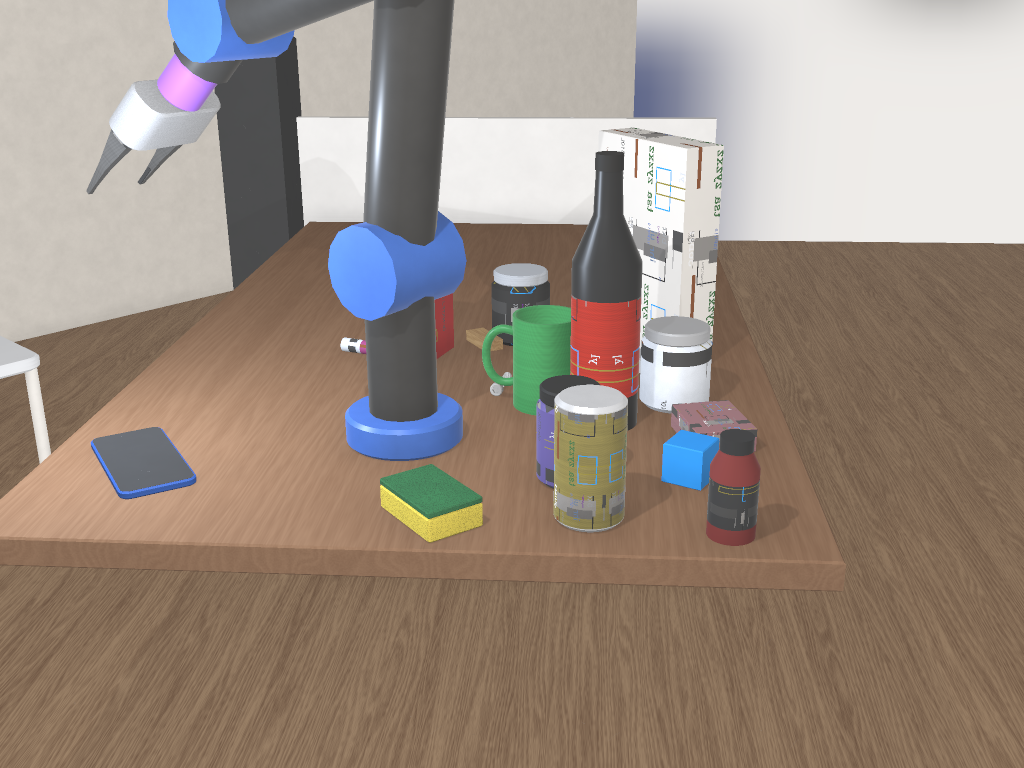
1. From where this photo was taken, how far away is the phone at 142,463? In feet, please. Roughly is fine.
Roughly 4 ft.
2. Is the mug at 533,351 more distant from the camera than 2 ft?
Yes.
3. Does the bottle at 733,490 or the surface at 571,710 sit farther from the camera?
The surface at 571,710.
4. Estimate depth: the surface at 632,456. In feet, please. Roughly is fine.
Roughly 4 ft.
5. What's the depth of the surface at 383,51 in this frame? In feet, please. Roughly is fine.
Roughly 3 ft.
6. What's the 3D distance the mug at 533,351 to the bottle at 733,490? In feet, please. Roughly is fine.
Roughly 1 ft.
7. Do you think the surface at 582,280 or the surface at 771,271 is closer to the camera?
The surface at 582,280.
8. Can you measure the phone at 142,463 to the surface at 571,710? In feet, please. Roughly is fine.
Roughly 4 ft.
